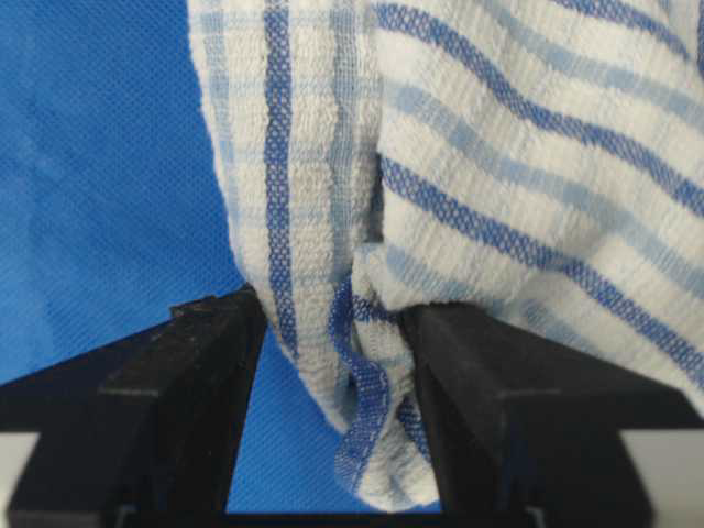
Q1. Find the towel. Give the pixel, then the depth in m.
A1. [494, 164], 0.125 m

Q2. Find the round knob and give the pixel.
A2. The camera can't see the round knob from here.

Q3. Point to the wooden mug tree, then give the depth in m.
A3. I don't see a wooden mug tree.

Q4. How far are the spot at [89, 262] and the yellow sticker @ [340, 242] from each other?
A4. There isn't a yellow sticker in this view.

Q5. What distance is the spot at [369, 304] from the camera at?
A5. Its depth is about 0.134 m.

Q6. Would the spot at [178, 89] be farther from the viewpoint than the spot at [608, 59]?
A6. yes

